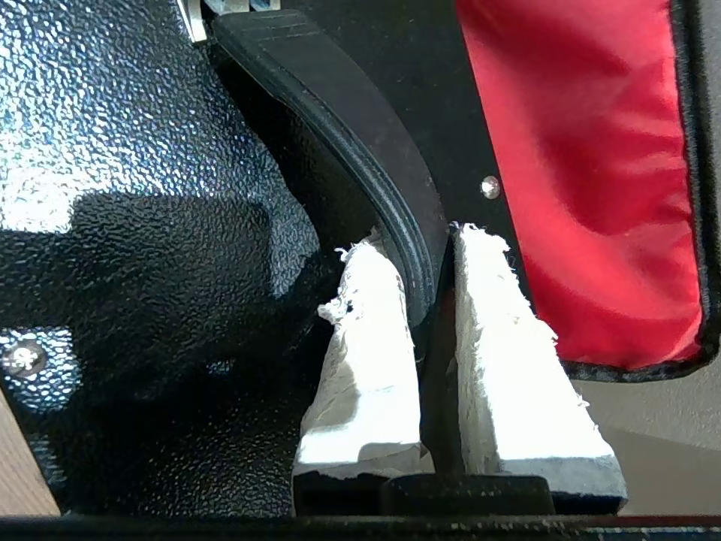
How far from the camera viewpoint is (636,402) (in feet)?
1.064

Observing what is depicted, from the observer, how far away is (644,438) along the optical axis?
0.333 metres

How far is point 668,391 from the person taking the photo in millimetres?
298

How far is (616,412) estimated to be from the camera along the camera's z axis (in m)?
0.344

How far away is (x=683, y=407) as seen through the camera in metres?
0.294

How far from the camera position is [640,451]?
340mm
